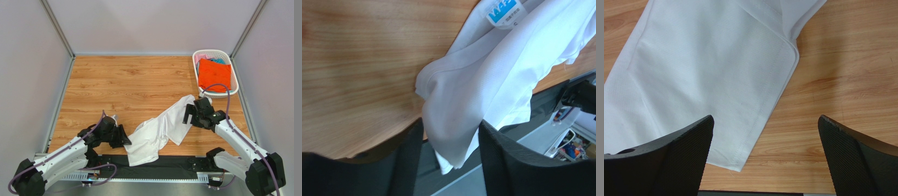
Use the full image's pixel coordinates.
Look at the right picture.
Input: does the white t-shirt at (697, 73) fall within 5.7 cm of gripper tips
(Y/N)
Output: N.
